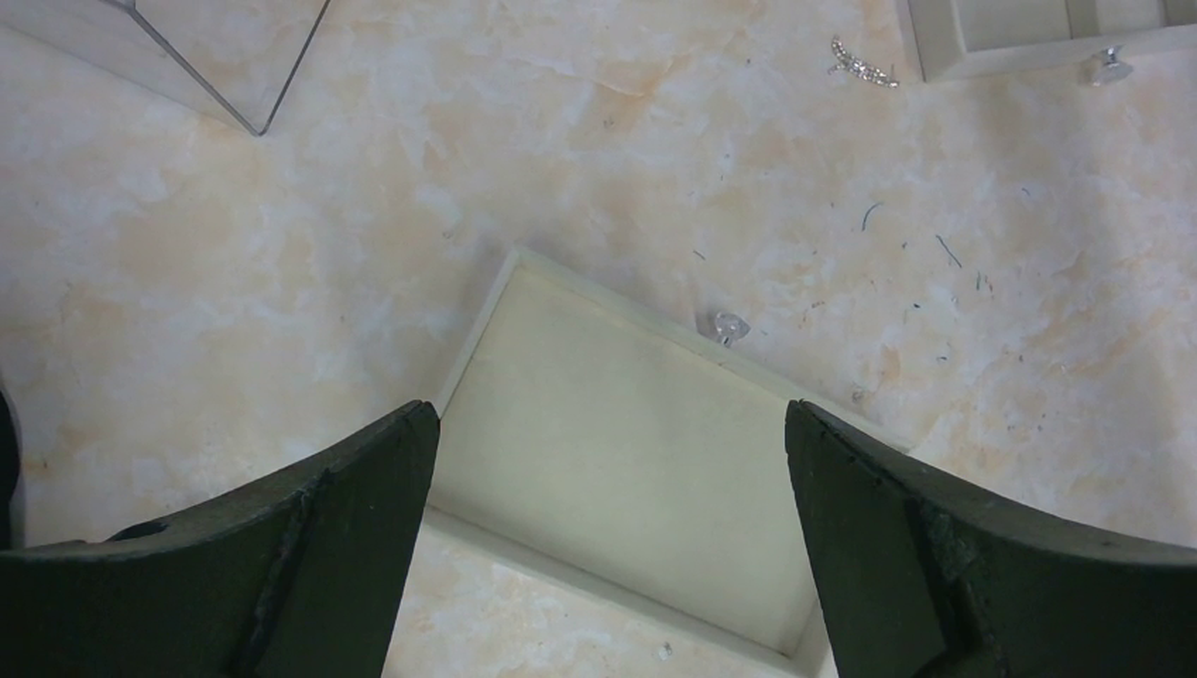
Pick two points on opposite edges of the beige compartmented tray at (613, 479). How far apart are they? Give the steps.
Real size: about 13.9 cm
Edges: (605, 600), (720, 347)
Size in pixels = sqrt((720 - 605)^2 + (600 - 347)^2) = 278 px
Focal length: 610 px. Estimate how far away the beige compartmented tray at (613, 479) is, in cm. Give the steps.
Distance = focal length * real size / size in pixels = 610 * 13.9 / 278 = 30.5 cm
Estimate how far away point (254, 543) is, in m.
0.073
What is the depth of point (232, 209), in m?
0.280
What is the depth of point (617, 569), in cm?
30.7
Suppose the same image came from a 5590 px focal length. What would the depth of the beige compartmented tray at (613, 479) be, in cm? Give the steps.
Distance = focal length * real size / size in pixels = 5590 * 13.9 / 278 = 279.5 cm
